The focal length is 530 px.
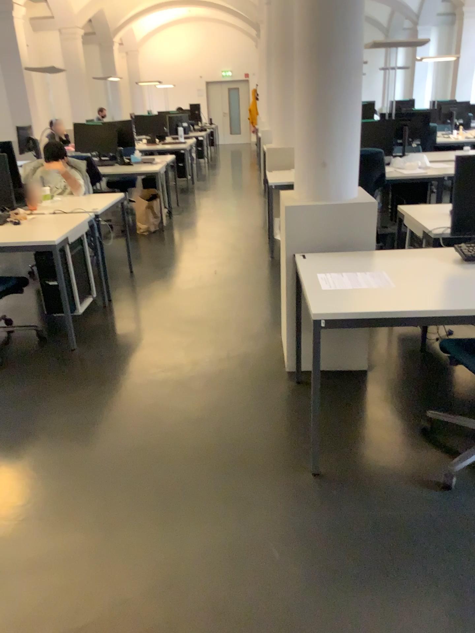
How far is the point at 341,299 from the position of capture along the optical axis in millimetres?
2084

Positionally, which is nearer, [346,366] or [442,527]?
[442,527]

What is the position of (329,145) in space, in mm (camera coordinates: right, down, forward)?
(460, -813, 2609)

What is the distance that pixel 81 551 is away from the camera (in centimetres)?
187

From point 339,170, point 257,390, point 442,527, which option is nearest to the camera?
point 442,527

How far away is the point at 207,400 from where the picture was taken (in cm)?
279

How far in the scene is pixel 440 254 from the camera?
8.25 feet

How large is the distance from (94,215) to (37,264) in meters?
0.66

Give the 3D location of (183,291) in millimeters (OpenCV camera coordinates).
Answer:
(-448, -150, 4414)

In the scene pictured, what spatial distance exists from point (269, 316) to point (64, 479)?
1.99 metres

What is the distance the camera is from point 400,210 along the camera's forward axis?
342 cm

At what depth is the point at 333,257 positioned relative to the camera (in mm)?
2551

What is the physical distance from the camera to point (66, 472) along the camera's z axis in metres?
2.28

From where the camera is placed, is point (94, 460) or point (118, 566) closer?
point (118, 566)

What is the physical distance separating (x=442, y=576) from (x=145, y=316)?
273 cm

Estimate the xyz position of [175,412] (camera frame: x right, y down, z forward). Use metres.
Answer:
(-0.31, 0.53, 2.69)

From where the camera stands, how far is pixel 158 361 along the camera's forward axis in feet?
10.6

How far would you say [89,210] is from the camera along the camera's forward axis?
3.84 m

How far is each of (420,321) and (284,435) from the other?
91 cm

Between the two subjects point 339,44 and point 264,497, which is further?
point 339,44

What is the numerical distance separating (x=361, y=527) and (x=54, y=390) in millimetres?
1838

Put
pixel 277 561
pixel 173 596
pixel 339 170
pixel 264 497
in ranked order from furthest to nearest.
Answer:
pixel 339 170 > pixel 264 497 > pixel 277 561 > pixel 173 596

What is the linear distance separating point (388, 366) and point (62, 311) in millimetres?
2053
